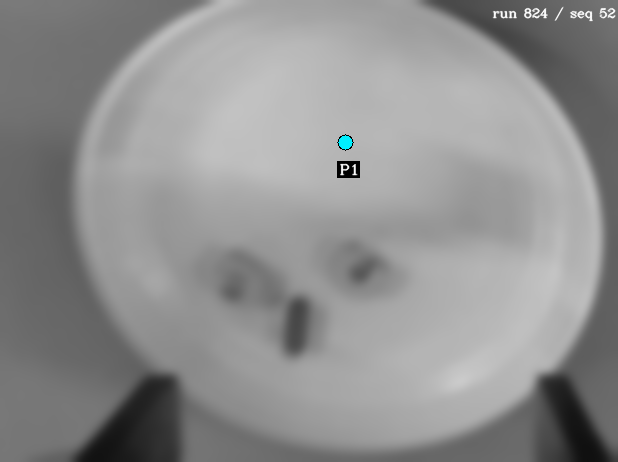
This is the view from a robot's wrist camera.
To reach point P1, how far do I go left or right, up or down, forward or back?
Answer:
Left 1.0 cm; up 5.7 cm; forward 8.6 cm.
